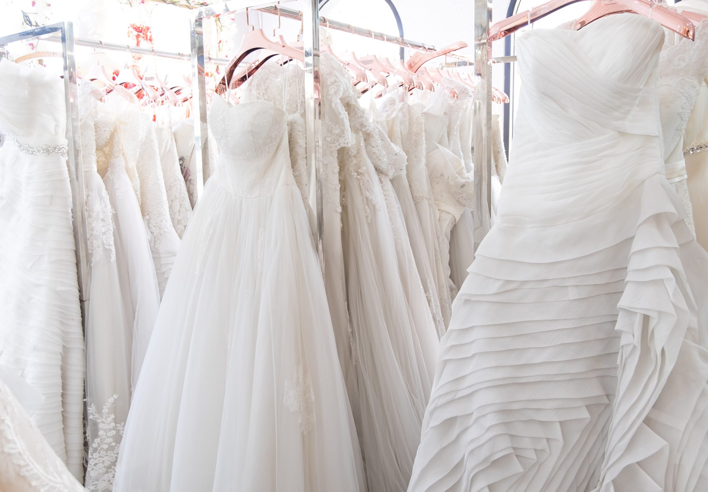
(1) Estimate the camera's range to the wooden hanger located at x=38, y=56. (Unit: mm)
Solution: 3073 millimeters
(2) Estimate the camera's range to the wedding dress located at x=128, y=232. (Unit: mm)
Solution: 3079 millimeters
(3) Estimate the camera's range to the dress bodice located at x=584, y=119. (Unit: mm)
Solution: 2011 millimeters
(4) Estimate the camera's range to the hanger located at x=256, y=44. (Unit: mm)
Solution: 2706 millimeters
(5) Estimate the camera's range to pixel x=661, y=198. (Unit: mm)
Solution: 1923 millimeters
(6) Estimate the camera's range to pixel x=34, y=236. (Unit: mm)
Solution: 2853 millimeters
